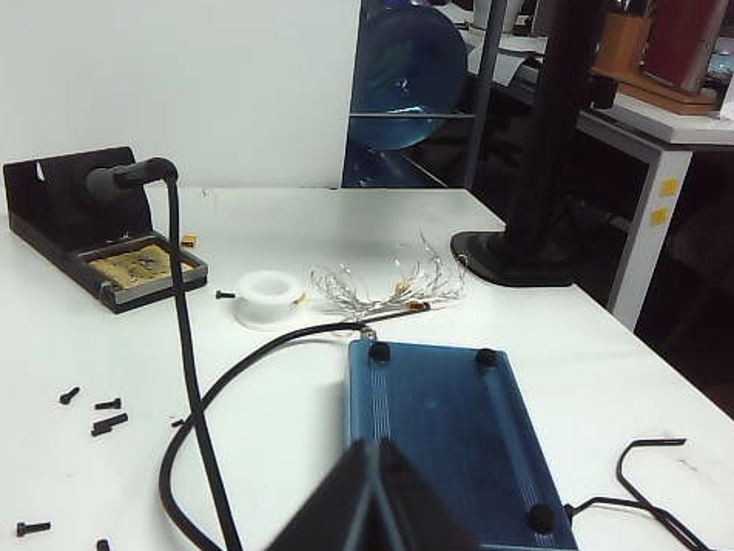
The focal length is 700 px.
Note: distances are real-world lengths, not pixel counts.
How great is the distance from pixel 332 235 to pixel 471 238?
12.7 centimetres

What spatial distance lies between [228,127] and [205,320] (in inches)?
9.93

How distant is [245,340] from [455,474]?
0.614 ft

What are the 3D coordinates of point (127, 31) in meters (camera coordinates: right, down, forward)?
(-0.201, -0.204, 0.587)

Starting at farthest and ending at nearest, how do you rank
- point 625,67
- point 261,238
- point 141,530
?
point 625,67 > point 261,238 > point 141,530

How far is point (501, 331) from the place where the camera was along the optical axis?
0.499 metres

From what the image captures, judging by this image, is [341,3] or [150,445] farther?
[341,3]

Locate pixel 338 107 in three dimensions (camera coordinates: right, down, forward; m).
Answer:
(-0.027, -0.161, 0.672)

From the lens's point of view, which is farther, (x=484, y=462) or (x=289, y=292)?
(x=289, y=292)

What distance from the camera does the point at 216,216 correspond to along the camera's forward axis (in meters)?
0.624

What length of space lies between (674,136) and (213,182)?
0.663 metres

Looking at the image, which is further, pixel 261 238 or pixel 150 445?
pixel 261 238

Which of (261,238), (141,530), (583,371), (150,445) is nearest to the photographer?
(141,530)

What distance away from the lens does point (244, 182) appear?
685mm

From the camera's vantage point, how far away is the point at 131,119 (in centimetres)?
62.4

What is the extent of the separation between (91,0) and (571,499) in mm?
513

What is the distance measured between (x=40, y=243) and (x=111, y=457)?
24.3 cm

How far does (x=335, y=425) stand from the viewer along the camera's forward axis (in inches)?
15.01

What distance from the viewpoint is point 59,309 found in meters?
0.454

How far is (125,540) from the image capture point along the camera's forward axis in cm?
30.2

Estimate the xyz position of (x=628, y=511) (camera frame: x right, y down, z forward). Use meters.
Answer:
(0.131, 0.118, 0.356)

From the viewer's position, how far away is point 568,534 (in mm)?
282

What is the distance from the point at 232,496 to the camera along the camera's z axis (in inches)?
13.03
